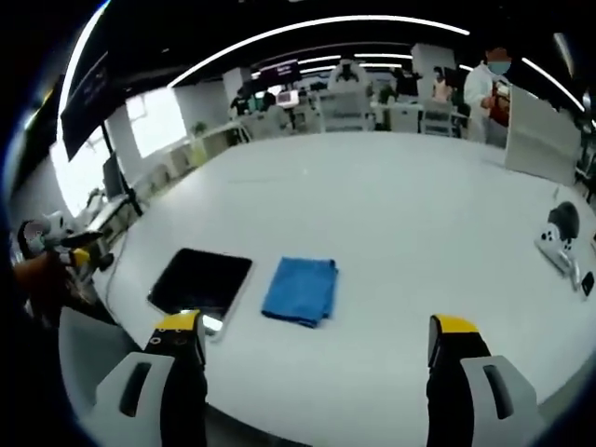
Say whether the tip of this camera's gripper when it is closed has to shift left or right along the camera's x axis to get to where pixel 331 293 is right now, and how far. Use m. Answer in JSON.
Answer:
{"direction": "right", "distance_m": 0.021}

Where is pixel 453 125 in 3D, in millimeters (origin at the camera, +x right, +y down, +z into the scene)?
(2316, -1652, 2197)

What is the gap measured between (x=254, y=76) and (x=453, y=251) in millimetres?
7289

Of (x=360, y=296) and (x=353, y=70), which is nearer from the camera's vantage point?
(x=360, y=296)

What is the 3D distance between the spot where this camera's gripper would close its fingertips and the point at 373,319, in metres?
0.135

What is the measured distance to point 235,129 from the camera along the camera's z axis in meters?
4.131

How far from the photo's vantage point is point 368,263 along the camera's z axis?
297 mm

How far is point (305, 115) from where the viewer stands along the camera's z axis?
2621 mm

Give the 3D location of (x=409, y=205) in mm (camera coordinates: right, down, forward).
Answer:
(223, -51, 394)

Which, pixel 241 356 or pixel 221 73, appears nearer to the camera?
pixel 241 356

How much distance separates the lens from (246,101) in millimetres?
3647

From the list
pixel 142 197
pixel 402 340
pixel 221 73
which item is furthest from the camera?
pixel 221 73

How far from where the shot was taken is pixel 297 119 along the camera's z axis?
9.545 ft

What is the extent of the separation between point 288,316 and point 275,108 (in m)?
2.374

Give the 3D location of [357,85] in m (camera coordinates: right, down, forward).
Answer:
(0.559, -1.648, 1.780)

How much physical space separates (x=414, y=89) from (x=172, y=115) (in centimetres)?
601.7

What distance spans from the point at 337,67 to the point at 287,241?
2.358 meters

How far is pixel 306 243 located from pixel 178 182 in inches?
181.49

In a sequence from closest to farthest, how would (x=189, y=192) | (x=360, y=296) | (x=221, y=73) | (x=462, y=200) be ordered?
(x=360, y=296) < (x=462, y=200) < (x=189, y=192) < (x=221, y=73)

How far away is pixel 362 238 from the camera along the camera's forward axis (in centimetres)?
34.0

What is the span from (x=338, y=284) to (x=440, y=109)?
3.141 metres

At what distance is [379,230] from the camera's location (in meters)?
0.350

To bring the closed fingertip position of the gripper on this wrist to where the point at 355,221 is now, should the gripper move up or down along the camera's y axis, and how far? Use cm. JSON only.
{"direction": "up", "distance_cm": 6.9}

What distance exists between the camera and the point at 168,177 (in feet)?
13.116

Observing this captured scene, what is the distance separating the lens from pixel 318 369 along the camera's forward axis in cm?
18.6

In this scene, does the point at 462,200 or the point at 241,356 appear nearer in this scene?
the point at 241,356

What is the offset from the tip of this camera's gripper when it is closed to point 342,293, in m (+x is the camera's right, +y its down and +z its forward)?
(0.036, 0.037, 0.136)
